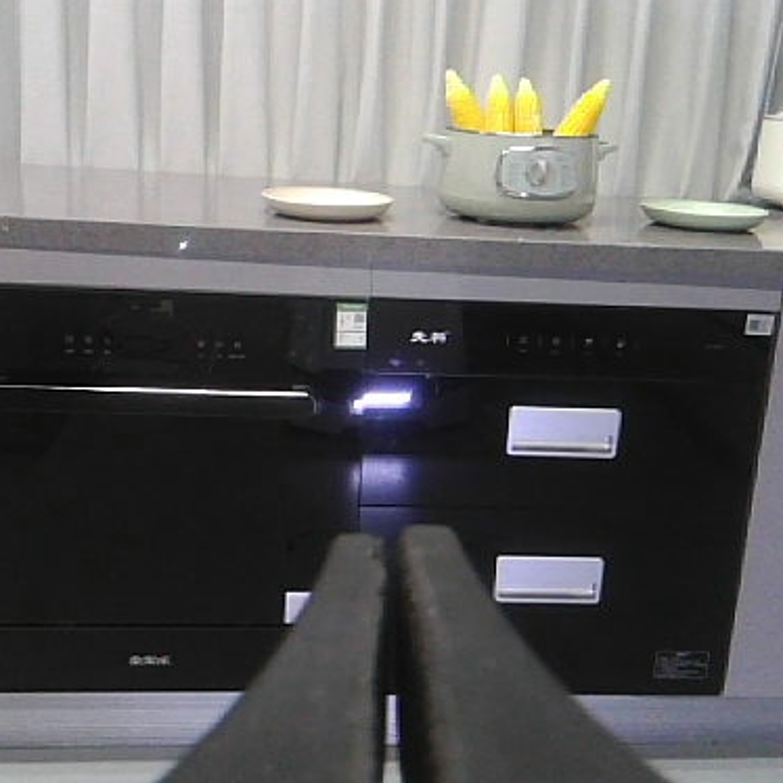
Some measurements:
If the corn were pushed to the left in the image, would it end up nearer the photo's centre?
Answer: yes
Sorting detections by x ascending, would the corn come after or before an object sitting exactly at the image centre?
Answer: after
